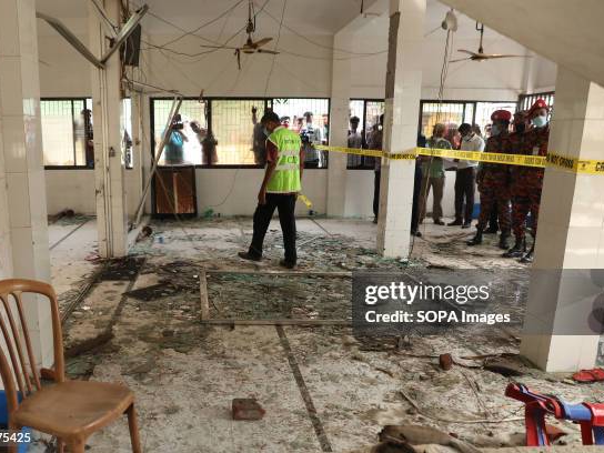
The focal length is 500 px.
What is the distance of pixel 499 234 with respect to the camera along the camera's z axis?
26.0ft

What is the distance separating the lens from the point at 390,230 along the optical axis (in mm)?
6261

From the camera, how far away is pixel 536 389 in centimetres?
305

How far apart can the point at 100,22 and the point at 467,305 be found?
15.3 ft

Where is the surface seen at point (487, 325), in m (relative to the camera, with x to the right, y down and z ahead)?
(1.55, 0.83, 4.19)

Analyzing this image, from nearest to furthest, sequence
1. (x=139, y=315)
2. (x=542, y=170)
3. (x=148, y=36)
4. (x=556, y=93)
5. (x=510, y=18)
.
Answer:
(x=510, y=18)
(x=556, y=93)
(x=139, y=315)
(x=542, y=170)
(x=148, y=36)

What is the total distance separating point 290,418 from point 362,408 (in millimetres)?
419

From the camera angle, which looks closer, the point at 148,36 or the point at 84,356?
the point at 84,356

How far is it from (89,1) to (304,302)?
134 inches

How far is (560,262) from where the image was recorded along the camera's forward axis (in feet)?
10.4

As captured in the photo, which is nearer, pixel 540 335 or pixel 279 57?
pixel 540 335

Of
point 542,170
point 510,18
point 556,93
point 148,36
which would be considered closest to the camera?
point 510,18

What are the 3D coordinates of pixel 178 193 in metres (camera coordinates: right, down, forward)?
(-2.15, -0.57, 8.62)

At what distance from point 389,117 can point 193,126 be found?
156 inches

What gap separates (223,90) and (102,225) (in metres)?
3.82

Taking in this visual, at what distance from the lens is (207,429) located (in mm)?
2531

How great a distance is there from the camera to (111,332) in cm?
367

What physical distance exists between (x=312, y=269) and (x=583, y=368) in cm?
290

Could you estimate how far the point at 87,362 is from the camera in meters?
3.17

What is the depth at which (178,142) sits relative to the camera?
28.6 feet

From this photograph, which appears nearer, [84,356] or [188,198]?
[84,356]

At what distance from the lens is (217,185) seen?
8.91 m

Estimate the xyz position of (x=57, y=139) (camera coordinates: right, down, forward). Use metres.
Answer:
(-4.16, -1.48, 8.37)
